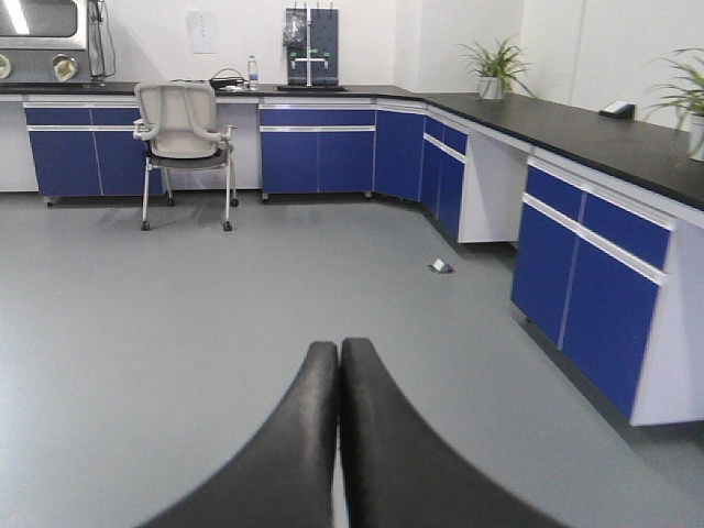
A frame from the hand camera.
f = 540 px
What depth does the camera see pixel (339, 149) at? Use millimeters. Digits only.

3711

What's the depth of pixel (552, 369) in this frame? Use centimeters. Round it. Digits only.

191

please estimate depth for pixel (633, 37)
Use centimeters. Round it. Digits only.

257

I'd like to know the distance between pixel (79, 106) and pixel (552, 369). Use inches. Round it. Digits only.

121

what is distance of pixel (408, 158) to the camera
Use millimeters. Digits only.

3599

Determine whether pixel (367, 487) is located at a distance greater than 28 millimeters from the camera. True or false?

true

